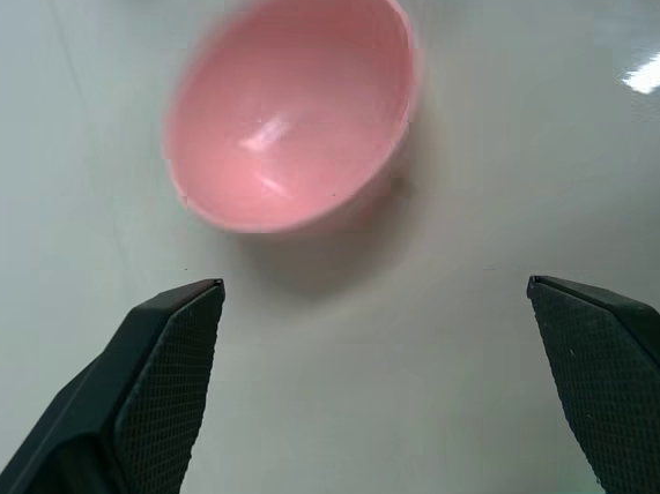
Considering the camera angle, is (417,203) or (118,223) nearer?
(417,203)

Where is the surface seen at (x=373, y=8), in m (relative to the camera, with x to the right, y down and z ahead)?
(0.021, -0.113, 0.216)

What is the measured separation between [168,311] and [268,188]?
0.187m

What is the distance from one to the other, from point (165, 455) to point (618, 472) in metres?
0.073

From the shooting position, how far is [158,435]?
68mm

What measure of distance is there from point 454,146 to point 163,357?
0.611ft

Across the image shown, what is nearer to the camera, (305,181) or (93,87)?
(305,181)

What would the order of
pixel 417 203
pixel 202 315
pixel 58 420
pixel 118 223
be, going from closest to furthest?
pixel 58 420 < pixel 202 315 < pixel 417 203 < pixel 118 223

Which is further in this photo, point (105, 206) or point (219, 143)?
point (105, 206)

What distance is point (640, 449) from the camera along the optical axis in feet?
0.220

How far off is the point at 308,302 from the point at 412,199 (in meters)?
0.082

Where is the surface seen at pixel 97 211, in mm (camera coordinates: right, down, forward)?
(-185, -28, 364)

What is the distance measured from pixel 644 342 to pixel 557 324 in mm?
24

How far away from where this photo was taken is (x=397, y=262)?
9.20 inches

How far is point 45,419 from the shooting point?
6.1 cm

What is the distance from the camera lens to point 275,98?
261mm

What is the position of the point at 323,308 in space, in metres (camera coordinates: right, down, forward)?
(-0.004, 0.034, 0.252)

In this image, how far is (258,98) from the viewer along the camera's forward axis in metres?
0.261

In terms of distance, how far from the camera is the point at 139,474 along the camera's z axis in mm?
62

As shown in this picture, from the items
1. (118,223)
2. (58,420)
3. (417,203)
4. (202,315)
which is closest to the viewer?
(58,420)

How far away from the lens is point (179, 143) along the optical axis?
24.4cm

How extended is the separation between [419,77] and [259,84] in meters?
0.090

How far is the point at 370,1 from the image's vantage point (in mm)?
215
